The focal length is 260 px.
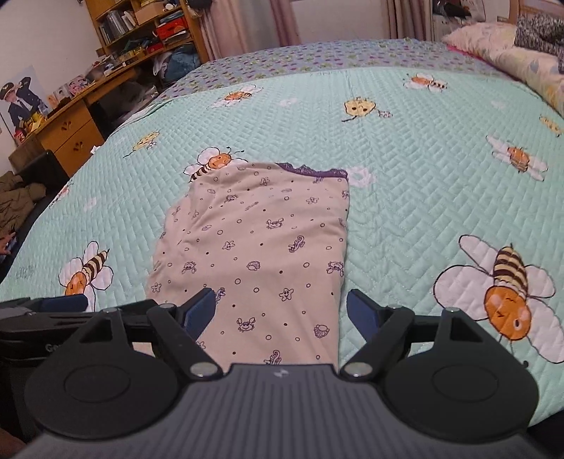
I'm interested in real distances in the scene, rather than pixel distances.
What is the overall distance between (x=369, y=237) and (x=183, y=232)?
24.3 centimetres

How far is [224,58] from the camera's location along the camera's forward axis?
57.95 inches

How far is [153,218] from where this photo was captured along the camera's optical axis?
1.383 feet

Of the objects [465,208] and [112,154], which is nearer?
[465,208]

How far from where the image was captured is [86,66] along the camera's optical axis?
157.8 centimetres

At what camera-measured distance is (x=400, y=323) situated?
8.1cm

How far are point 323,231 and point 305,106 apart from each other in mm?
439

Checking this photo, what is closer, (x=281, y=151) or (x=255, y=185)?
(x=255, y=185)

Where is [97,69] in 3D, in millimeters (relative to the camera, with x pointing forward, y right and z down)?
(1600, -1677, -1442)

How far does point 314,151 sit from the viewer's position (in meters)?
0.456

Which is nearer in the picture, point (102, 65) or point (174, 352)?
point (174, 352)

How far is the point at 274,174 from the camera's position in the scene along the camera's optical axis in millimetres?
395

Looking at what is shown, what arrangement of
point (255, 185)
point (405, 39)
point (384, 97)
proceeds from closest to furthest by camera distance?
point (255, 185)
point (384, 97)
point (405, 39)

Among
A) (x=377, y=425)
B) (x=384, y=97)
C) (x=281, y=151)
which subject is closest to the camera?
(x=377, y=425)

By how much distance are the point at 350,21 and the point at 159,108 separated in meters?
2.094

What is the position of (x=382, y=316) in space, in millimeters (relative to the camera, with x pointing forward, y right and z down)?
(95, 40, 34)

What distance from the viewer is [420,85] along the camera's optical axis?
0.623 metres

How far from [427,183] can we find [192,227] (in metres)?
0.346

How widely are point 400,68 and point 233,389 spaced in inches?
40.91

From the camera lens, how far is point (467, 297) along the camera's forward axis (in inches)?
8.84

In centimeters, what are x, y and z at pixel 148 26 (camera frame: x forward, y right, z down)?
(166.4, -125.2, -189.4)

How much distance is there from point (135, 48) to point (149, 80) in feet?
1.243

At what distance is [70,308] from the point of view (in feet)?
0.632
